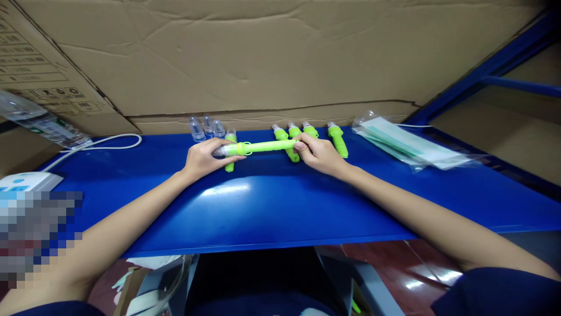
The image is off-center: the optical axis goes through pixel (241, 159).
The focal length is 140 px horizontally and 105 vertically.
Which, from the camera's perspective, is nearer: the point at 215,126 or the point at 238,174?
the point at 238,174

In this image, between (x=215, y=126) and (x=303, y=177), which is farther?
(x=215, y=126)

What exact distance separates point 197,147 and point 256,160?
0.15m

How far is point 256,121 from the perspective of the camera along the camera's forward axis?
43.8 centimetres

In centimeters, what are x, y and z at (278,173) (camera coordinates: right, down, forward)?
(8.5, 4.4, 32.0)

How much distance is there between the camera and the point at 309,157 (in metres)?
0.25

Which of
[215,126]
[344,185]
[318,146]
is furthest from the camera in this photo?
[215,126]

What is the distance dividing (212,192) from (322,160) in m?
0.23

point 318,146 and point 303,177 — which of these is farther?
point 303,177

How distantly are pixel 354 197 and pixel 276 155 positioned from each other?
7.59 inches

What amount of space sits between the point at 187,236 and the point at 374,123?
601mm

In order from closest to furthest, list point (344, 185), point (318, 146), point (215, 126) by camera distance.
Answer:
point (318, 146) < point (344, 185) < point (215, 126)

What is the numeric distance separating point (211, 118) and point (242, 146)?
0.21m

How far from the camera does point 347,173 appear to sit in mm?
236

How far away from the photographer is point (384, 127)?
39.5 centimetres

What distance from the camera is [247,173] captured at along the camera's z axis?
0.32 metres

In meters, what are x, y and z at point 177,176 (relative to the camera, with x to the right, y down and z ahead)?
(-0.125, 0.045, 0.270)

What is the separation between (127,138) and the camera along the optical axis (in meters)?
0.42

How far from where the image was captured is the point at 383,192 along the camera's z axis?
21.8 centimetres

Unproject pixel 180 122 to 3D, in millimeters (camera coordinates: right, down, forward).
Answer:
(-194, -151, 437)

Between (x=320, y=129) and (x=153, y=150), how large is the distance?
1.855ft

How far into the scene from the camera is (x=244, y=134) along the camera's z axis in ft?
1.49

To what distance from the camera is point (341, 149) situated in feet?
1.17
